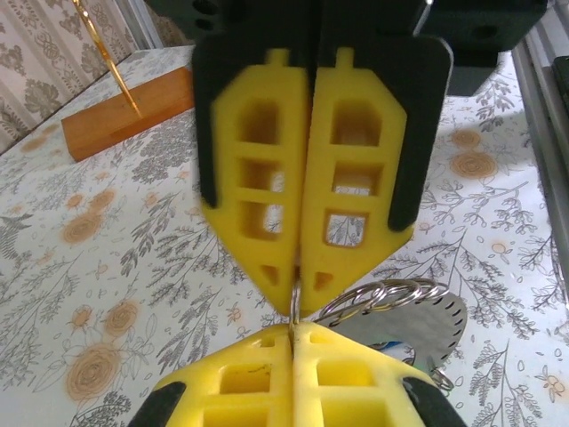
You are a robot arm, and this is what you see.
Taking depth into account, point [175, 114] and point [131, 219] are 20.7 cm apart.
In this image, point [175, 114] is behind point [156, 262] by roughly 19.0 cm.
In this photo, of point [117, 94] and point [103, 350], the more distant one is point [117, 94].
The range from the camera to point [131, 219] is 36.2 cm.
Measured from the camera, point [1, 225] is 40.0 cm away.
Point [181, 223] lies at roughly 34.2 cm from the camera.
